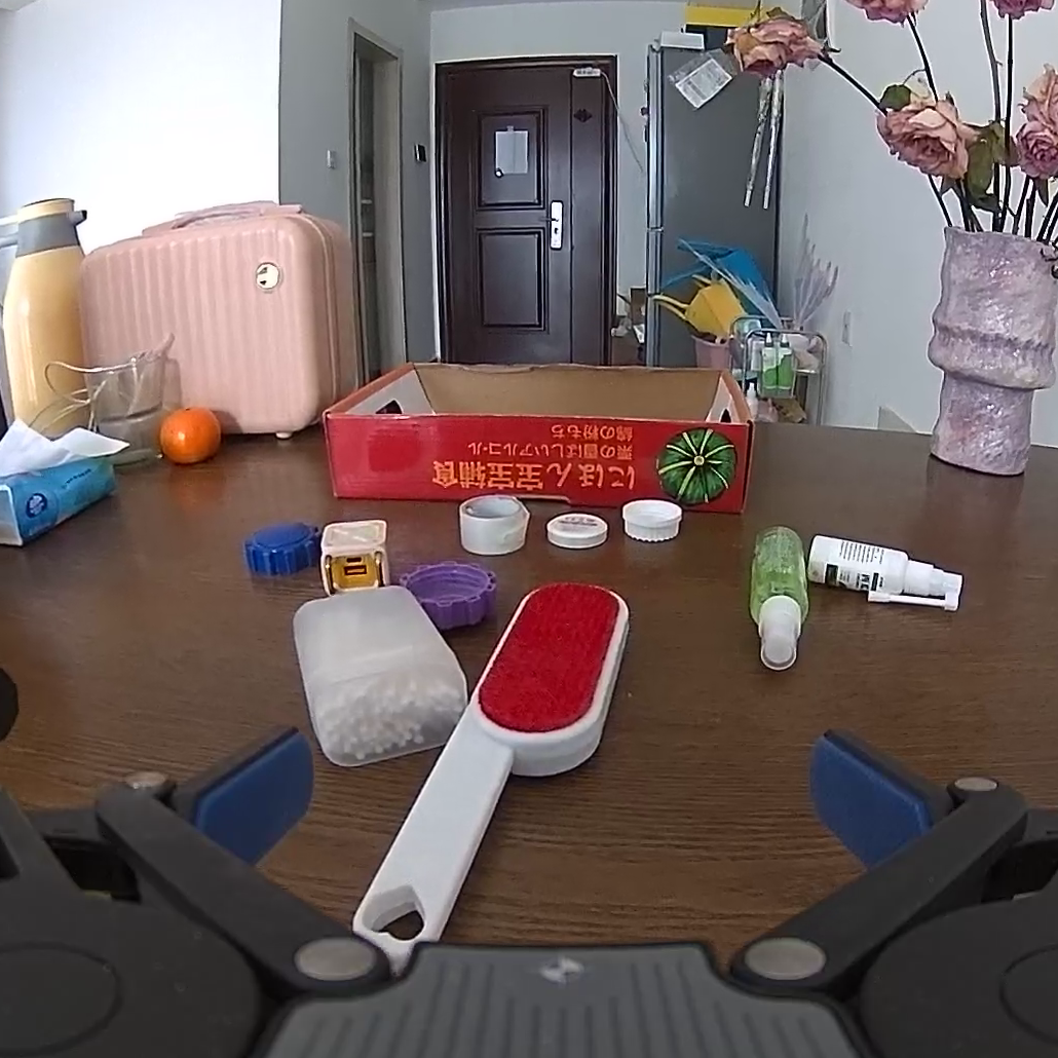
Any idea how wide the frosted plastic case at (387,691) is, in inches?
approximately 2.5 in

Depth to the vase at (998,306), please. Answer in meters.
approximately 0.611 m

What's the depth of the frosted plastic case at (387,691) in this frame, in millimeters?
approximately 304 mm

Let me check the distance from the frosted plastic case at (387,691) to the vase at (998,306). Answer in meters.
approximately 0.641 m

